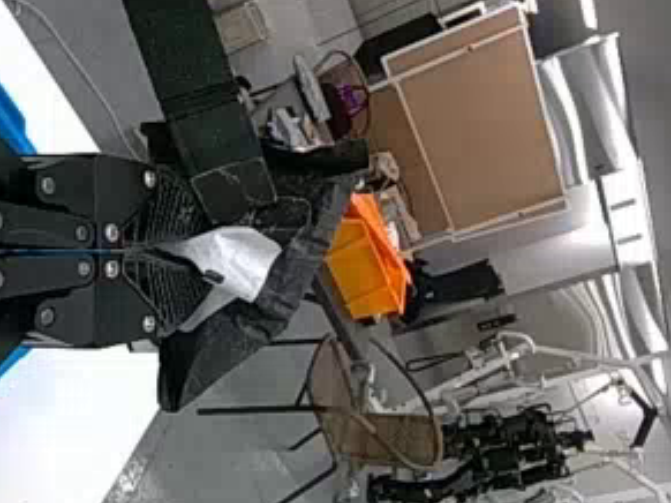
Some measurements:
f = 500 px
Question: What's the z-distance of point (478,231) from the camera? No need to be exact.
Answer: 12 feet

Question: Between point (3,128) and point (623,314), what's the distance? No need to be exact.
Answer: 17 feet

Question: How far into the scene is point (97,31), counting from the camera? No need to be exact.
Answer: 7 feet

Question: How far does the camera sit from point (208,425)? No need to be exact.
Answer: 6 feet

Question: Give the depth of point (243,423) relative to the camera. No need to be exact.
Answer: 7 feet

